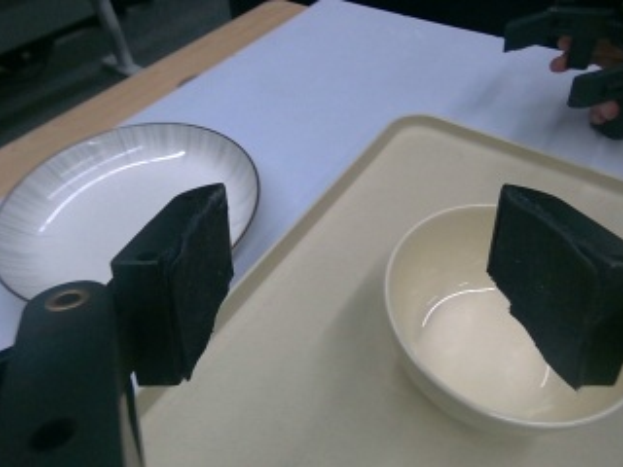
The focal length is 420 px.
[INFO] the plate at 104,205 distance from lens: 13.3 inches.
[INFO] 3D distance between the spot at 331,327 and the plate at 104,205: 8.1 inches.
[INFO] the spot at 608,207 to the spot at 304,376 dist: 10.4 inches.
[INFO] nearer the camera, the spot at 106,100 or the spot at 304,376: The spot at 304,376.
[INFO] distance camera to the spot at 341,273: 11.3 inches.
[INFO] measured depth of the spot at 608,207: 12.3 inches.
